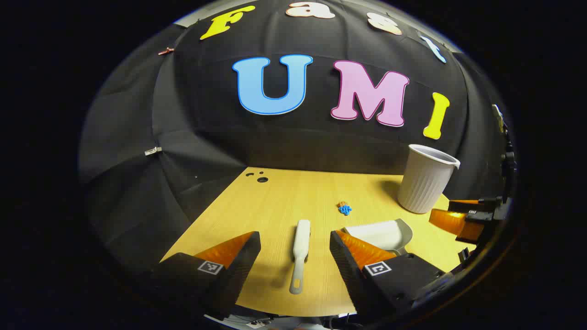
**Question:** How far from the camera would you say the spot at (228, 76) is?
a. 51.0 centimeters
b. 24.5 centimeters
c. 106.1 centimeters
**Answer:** a

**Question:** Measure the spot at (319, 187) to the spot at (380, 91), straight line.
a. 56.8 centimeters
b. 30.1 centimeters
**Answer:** a

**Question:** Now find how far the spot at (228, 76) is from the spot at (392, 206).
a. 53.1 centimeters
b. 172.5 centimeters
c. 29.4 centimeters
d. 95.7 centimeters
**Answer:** d

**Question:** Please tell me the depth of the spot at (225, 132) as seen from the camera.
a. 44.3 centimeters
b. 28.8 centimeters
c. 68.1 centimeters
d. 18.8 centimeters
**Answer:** c

